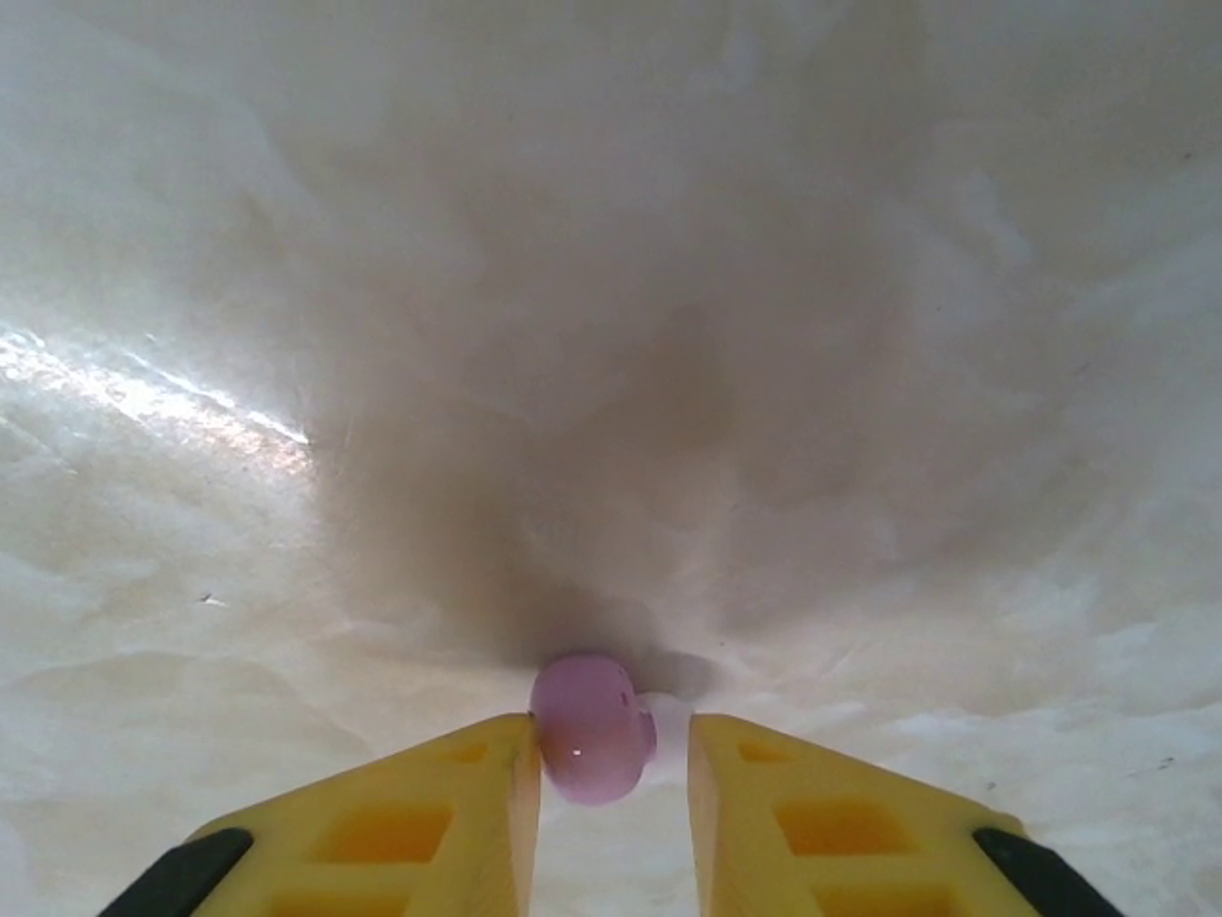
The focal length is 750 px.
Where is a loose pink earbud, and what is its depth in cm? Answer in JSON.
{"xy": [592, 726], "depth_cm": 9.4}
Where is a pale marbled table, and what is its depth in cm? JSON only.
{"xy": [611, 287], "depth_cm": 7.4}
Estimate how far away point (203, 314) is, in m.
0.07
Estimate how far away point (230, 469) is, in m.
0.08
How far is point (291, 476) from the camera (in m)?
0.08
